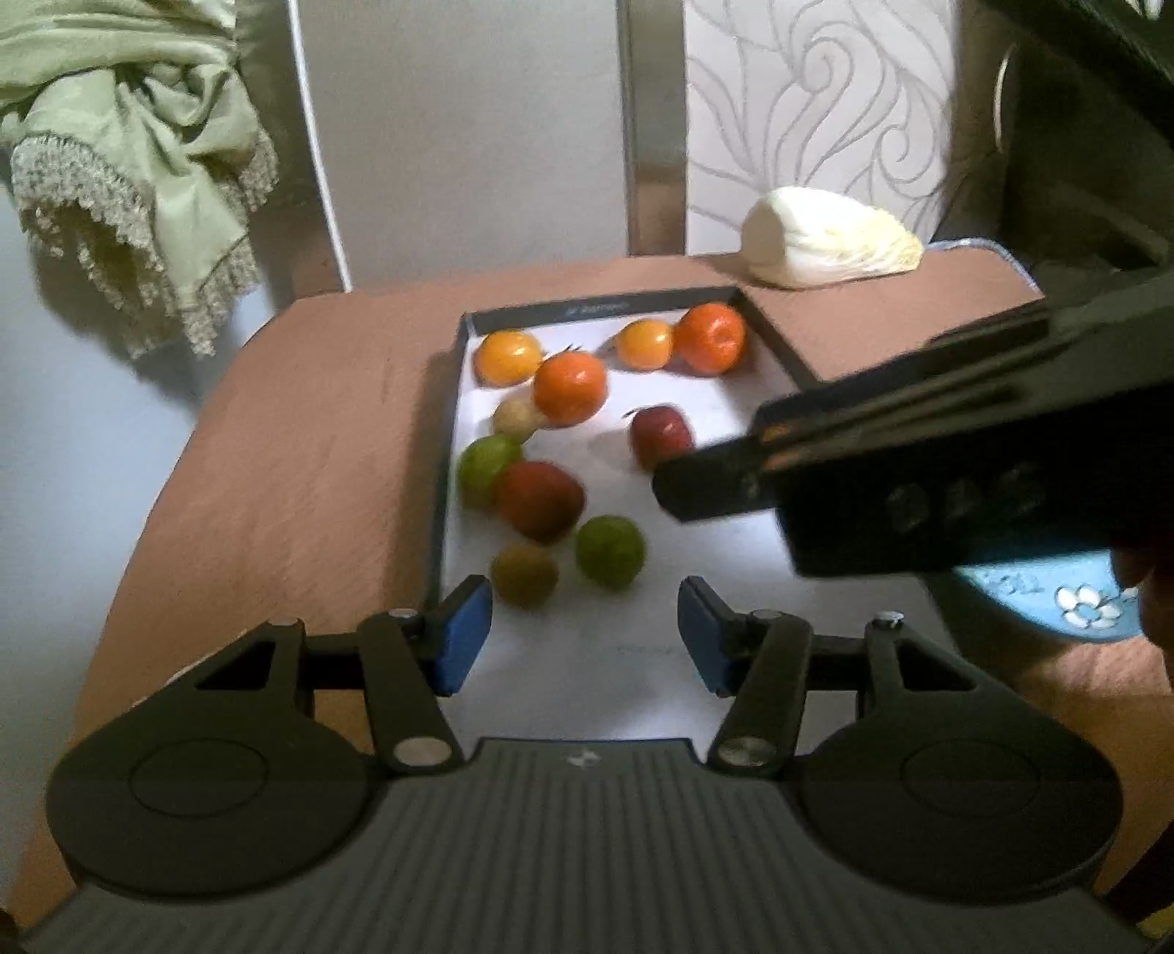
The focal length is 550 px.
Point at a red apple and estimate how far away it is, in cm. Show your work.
Position in the image: (661, 435)
Opposite edges: (631, 449), (685, 419)
Span in pixels = √((685 − 631)² + (449 − 419)²) = 62 px
Actual span ≈ 2.8 cm
Depth = focal length × actual span ÷ span in pixels = 550 × 2.8 ÷ 62 = 24.8 cm
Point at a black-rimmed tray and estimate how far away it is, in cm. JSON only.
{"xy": [460, 414], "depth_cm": 26.6}
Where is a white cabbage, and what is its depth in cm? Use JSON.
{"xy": [830, 237], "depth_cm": 37.3}
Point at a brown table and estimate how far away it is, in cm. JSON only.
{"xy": [294, 456], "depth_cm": 28.6}
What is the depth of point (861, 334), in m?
0.359
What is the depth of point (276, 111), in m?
0.345
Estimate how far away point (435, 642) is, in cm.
10.3
